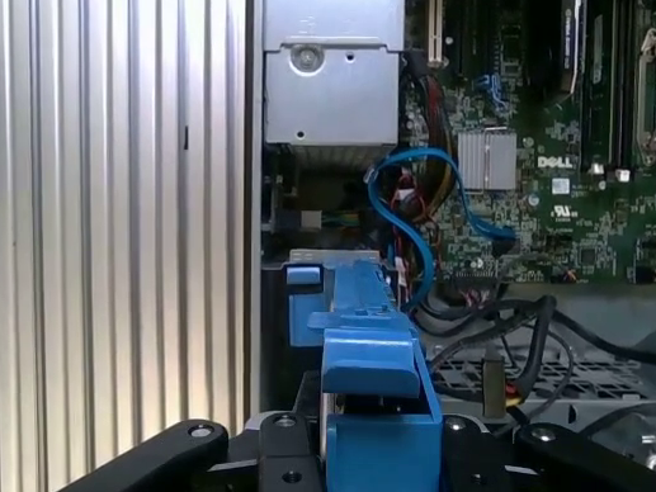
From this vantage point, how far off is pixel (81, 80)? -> 0.392 meters
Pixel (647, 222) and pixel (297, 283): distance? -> 0.299 meters
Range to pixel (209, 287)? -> 0.402 meters
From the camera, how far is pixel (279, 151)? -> 0.261 meters
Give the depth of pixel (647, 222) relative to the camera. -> 0.388 meters
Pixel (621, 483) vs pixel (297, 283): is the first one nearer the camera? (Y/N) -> Y
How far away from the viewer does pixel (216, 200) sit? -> 0.398 meters
